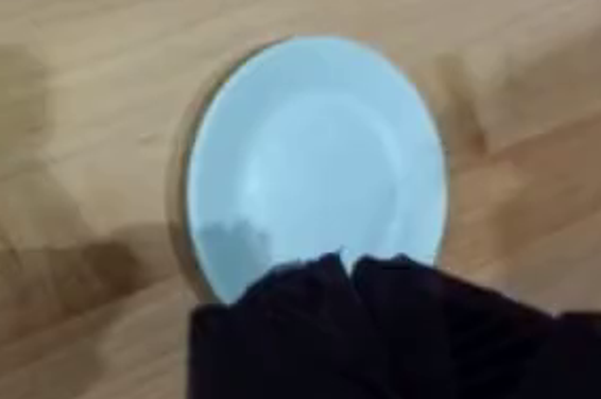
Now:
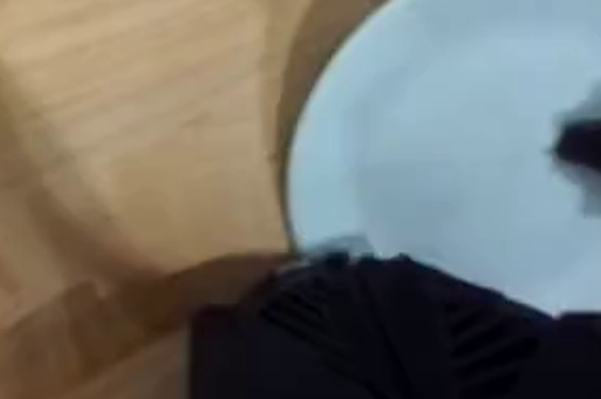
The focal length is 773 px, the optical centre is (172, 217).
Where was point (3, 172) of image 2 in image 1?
[3, 170]
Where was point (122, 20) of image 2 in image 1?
[87, 72]
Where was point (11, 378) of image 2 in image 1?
[9, 311]
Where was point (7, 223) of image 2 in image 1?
[6, 204]
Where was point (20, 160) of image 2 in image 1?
[14, 162]
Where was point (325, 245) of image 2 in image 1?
[233, 223]
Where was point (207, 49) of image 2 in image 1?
[154, 92]
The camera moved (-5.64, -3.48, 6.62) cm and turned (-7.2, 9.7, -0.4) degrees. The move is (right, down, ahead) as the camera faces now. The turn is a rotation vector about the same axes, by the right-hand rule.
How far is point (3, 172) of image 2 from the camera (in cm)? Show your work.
Same point in image 1: (3, 170)
Lens distortion: small
Without the rotation = (3, 170) rotated by (7.2, -9.7, 0.4) degrees = (-144, 64)
Parallax in x = -144 - 3 = -147 px
Pixels from centre = -144 - 172 = -316 px
Depth = (focal length * move right - pixels from centre * move ahead) / parallax = (773 * (-5.64) - (-316) * 6.62) / (-147) = (-4359.72 - (-2091.92)) / (-147) = -2267.8 / (-147) = 15.4 cm
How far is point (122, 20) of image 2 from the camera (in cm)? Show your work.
Same point in image 1: (87, 72)
Lens distortion: small
Without the rotation = (87, 72) rotated by (7.2, -9.7, 0.4) degrees = (-53, -40)
Parallax in x = -53 - 122 = -175 px
Pixels from centre = -53 - 172 = -225 px
Depth = (focal length * move right - pixels from centre * move ahead) / parallax = (773 * (-5.64) - (-225) * 6.62) / (-175) = (-4359.72 - (-1489.5)) / (-175) = -2870.22 / (-175) = 16.4 cm
